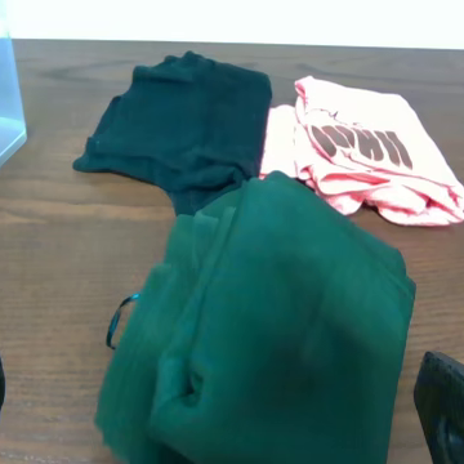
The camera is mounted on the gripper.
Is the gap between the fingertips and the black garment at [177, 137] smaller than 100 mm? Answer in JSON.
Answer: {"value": false}
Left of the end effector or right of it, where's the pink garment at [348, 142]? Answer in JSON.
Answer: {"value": "right"}
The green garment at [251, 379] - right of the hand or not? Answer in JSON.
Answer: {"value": true}
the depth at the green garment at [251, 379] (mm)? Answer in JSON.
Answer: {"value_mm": 169}
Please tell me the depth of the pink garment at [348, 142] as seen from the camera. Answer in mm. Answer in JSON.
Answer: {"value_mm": 323}
